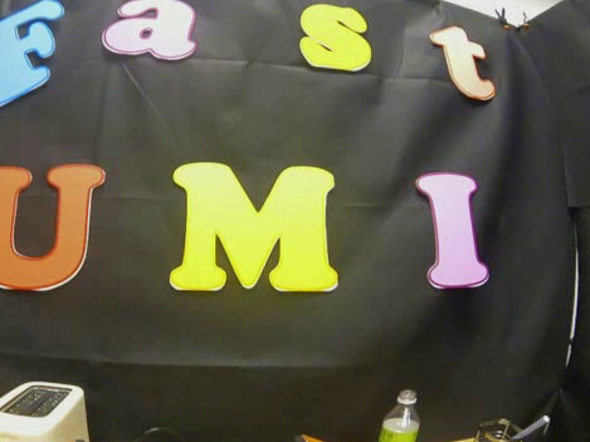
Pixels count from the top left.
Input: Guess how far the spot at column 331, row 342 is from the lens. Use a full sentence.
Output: The depth of the spot at column 331, row 342 is 78.3 centimetres.
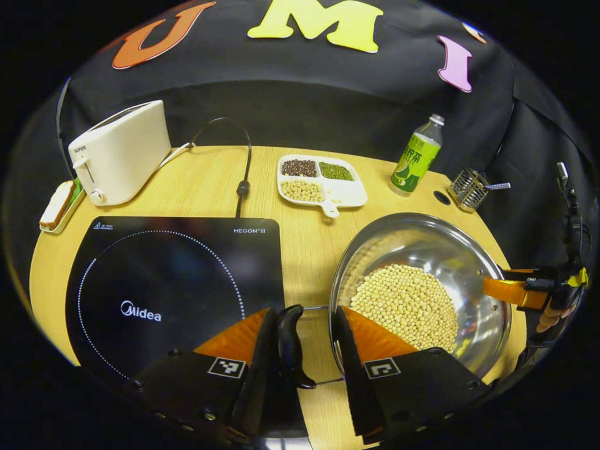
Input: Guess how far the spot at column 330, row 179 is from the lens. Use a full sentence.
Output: The depth of the spot at column 330, row 179 is 34.8 centimetres.
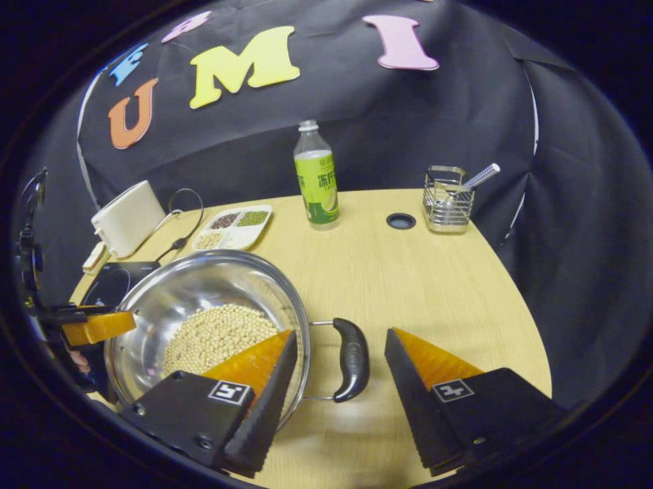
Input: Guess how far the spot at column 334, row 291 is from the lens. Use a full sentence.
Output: The depth of the spot at column 334, row 291 is 27.7 centimetres.
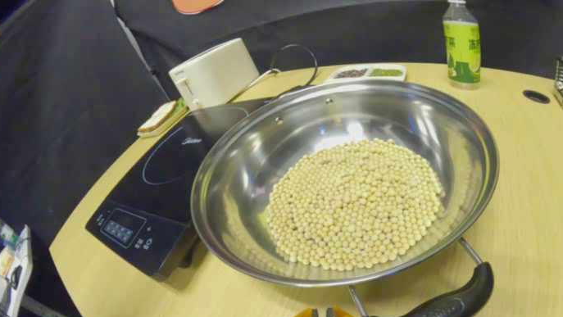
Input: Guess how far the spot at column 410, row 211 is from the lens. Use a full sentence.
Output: The depth of the spot at column 410, row 211 is 20.0 centimetres.
